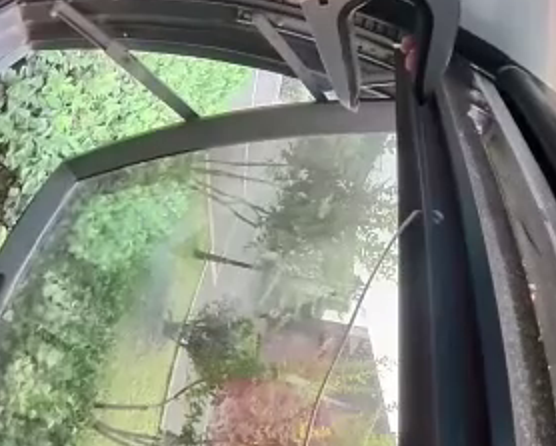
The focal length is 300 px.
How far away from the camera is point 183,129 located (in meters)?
0.559

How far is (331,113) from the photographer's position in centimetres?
47.6

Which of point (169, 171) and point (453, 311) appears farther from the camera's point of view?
point (169, 171)

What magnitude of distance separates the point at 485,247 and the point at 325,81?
40.9cm

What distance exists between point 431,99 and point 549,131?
0.151m

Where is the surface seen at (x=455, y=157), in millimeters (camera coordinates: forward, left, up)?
(167, -101, 45)

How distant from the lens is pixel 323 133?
0.494 m

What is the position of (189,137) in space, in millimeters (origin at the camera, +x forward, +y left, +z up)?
(560, 153, 148)

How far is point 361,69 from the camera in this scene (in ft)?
1.453

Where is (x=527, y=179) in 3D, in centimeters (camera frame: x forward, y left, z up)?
(21.3, -20.5, 5.3)

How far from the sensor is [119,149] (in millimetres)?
611

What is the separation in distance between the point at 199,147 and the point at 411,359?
0.524m

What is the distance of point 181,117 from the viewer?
0.561 meters

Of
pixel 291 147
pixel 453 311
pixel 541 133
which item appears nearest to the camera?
pixel 453 311

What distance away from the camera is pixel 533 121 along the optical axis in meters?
0.270

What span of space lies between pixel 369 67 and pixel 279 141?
0.577 ft

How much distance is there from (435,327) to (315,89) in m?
0.440

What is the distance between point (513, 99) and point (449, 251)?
0.330 m

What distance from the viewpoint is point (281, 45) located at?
443mm

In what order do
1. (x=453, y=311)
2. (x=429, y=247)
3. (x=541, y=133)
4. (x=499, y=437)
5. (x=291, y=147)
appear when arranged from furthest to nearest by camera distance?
(x=291, y=147) → (x=541, y=133) → (x=429, y=247) → (x=453, y=311) → (x=499, y=437)

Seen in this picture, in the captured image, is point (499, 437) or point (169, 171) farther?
point (169, 171)

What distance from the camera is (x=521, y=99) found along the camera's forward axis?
30.6 cm
